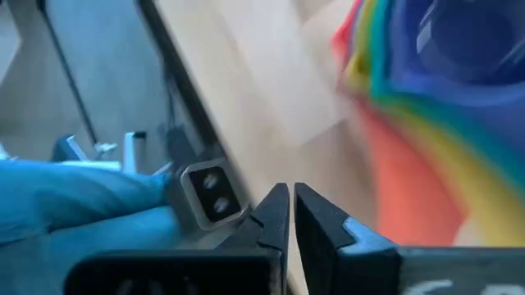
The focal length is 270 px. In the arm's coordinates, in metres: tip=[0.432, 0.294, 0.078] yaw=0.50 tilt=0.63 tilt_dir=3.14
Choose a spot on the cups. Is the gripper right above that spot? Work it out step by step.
Cups: pixel (426, 91)
Where the gripper would land: (346, 169)
Offset right in the image ≈ 0.045 m
Offset up in the image ≈ 0.039 m
Image right, in the arm's axes = (cos(yaw), sin(yaw)) = (cos(0.50), sin(0.50)) = (0.878, 0.479)
Image up, in the arm's axes = (-sin(yaw), cos(yaw)) = (-0.479, 0.878)
Move = offset right × image right + offset up × image up = 0.045 × (0.878, 0.479) + 0.039 × (-0.479, 0.878) = (0.021, 0.056) m
New position = tip + move = (0.432, 0.294) + (0.021, 0.056) = (0.453, 0.350) m
Length of the move = √(0.021² + 0.056²) = 0.060 m
Lined up (within 0.02 m)? 0.060 ≥ 0.02, so no
